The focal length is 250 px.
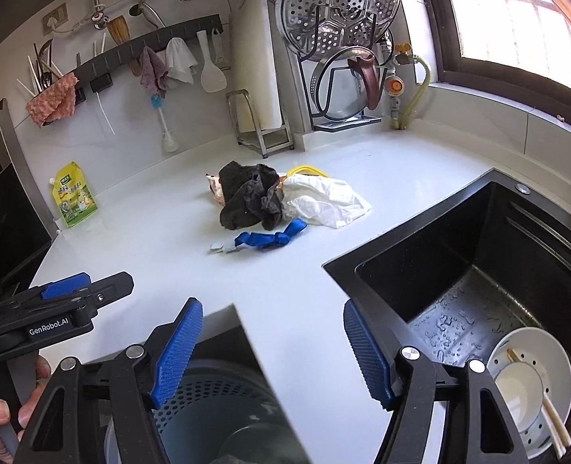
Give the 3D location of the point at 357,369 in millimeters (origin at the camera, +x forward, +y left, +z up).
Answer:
(155, -54, -99)

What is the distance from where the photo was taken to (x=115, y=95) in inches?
19.49

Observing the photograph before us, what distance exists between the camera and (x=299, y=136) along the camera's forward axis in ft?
1.76

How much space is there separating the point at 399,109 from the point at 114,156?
0.82 m

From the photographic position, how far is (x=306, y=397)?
0.14 m

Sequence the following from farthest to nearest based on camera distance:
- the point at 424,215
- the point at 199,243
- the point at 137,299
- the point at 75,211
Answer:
the point at 75,211 > the point at 199,243 > the point at 424,215 > the point at 137,299

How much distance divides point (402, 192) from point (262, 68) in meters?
0.35

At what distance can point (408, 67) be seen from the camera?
18.97 inches

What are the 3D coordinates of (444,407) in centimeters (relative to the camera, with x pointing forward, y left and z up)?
(11.0, -11.2, -11.7)

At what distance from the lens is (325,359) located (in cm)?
16.7

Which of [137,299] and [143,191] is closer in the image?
[137,299]

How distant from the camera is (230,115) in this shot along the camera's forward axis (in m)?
0.67

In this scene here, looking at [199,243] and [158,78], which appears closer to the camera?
[199,243]

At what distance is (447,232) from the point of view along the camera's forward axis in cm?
30.1

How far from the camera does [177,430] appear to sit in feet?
0.86

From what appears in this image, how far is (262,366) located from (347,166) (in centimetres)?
37.4

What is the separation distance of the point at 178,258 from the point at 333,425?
26.8cm

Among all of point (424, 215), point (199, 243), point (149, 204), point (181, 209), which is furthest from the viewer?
point (149, 204)

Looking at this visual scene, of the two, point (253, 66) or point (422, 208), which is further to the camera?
point (253, 66)

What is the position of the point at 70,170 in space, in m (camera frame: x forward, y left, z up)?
(0.512, 0.640, 0.199)

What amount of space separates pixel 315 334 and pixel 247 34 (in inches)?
23.49

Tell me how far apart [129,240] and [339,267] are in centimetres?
36.2

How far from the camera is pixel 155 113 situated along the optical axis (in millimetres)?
577
